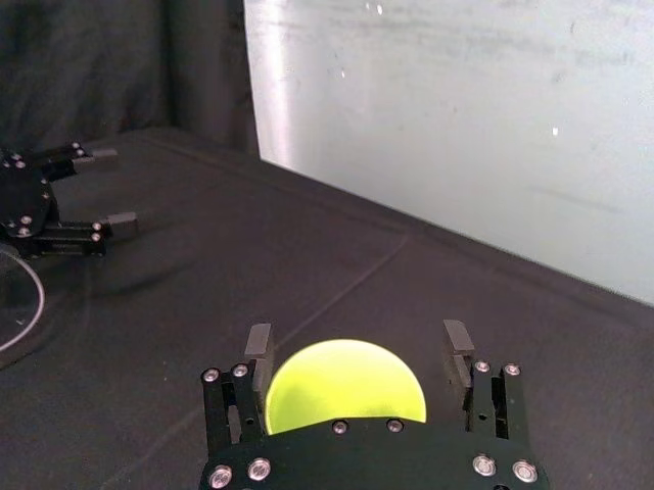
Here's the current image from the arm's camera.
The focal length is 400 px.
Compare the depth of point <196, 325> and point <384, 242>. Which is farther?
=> point <384, 242>
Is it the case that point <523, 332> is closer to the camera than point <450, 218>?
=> Yes
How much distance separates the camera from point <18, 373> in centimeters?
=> 29.0
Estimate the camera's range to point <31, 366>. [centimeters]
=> 29.4
